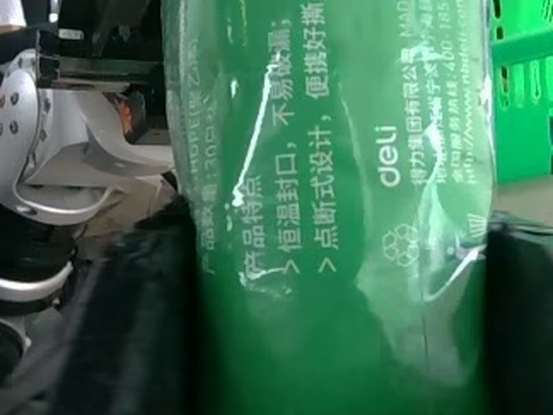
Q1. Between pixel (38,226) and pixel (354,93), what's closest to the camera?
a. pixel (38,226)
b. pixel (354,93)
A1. b

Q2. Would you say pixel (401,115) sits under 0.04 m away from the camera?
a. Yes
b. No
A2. b

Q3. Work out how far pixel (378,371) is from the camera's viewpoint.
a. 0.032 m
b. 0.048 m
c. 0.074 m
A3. c

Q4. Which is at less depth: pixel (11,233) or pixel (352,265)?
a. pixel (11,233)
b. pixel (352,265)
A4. b

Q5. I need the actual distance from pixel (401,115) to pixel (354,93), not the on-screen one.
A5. 0.006 m.

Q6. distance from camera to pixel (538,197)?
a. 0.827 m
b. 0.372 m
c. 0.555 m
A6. c

